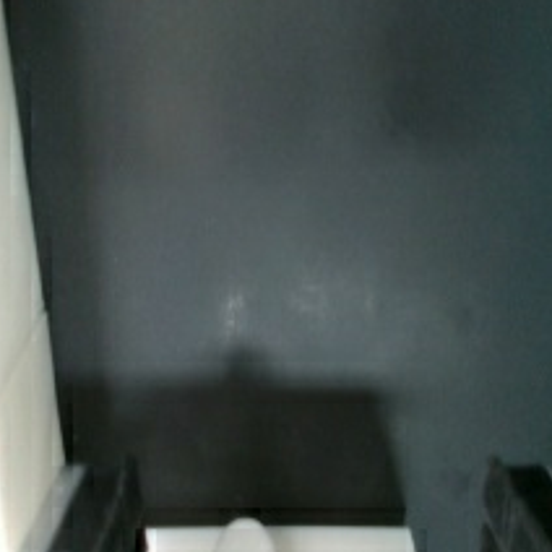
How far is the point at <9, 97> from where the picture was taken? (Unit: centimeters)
9.6
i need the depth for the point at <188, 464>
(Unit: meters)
0.132
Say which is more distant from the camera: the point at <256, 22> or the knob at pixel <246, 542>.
knob at pixel <246, 542>
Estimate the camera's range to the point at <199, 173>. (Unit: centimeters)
10.5
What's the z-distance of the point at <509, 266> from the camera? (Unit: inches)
4.5
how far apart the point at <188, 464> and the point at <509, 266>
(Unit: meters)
0.101
